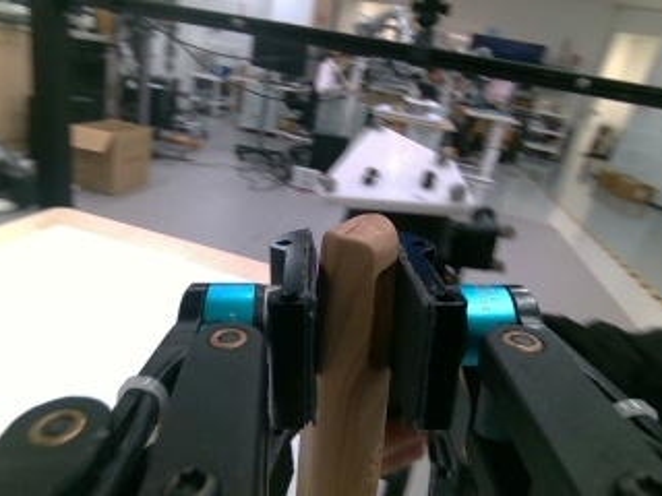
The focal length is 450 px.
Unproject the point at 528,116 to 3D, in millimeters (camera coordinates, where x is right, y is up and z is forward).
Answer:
(2113, 1410, 4931)

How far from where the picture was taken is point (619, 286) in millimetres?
2960

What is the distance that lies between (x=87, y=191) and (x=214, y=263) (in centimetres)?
227.8

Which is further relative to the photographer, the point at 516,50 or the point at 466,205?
the point at 516,50

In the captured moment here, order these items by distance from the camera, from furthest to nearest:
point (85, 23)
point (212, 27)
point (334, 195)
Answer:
point (85, 23) → point (212, 27) → point (334, 195)

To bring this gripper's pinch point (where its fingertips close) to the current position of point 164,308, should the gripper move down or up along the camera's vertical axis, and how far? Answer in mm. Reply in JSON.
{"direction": "down", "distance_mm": 63}

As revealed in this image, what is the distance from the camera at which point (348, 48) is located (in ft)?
3.411

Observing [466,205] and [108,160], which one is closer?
[466,205]

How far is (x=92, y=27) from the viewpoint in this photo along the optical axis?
3095 mm

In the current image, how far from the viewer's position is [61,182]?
1350 millimetres

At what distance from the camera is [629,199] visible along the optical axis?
4.695 metres

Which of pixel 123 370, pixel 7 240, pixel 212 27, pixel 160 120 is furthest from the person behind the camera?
pixel 160 120

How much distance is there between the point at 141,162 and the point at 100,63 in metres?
1.081

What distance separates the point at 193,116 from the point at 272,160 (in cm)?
128.2

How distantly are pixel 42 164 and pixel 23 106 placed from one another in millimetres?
2019

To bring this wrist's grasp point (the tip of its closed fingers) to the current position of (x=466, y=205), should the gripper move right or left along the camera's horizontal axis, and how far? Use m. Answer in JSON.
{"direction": "right", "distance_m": 0.048}

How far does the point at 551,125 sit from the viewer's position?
16.084 ft

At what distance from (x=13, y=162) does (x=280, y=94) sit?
227.7 centimetres

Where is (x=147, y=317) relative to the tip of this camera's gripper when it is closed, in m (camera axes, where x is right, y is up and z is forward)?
(-0.204, -0.069, 0.367)

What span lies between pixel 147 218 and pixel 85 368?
83.35 inches

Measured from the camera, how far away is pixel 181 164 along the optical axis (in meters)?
3.421

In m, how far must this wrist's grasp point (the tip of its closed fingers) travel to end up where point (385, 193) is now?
0.067

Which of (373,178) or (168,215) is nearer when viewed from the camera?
(373,178)

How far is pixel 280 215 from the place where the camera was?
2.778m

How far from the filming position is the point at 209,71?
442.6 centimetres

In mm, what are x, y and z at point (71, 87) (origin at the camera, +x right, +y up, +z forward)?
(-779, 482, 1296)

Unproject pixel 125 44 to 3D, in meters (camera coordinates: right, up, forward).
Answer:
(-1.528, 1.513, 3.228)
